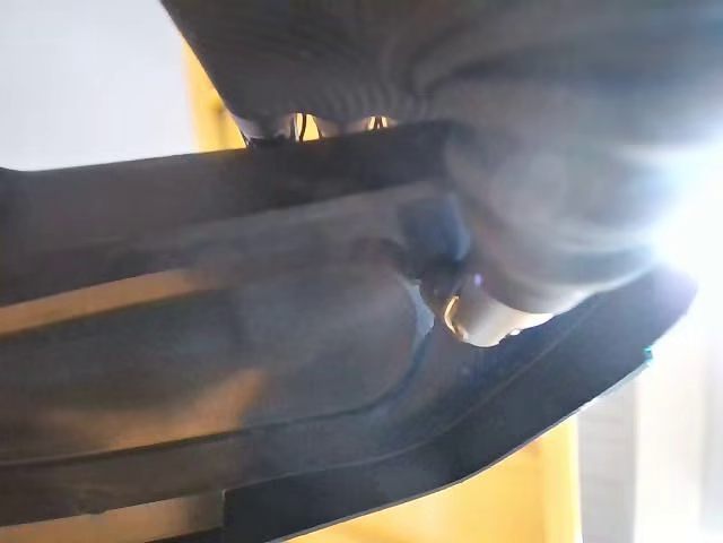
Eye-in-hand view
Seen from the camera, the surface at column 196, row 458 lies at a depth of 12.3 cm.
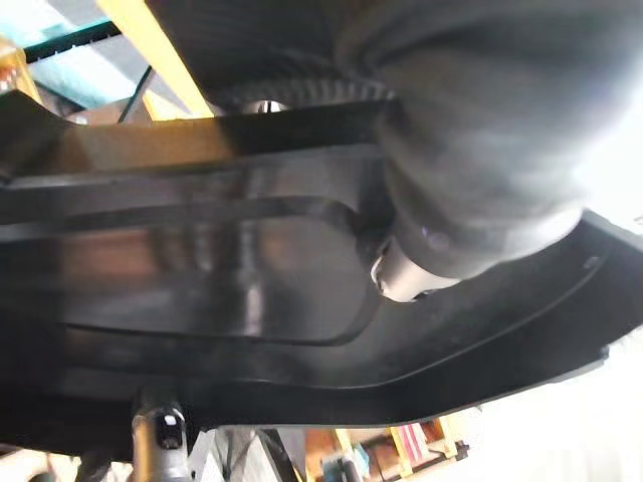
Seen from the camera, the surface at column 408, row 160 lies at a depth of 5.6 cm.
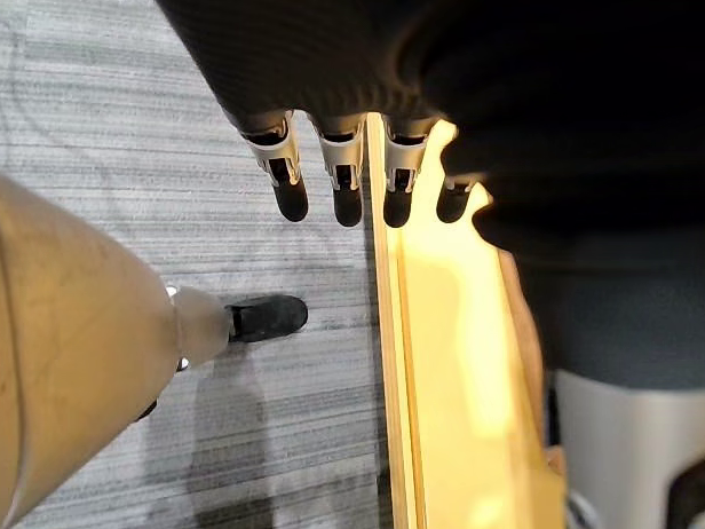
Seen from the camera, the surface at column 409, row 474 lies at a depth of 35.4 cm.
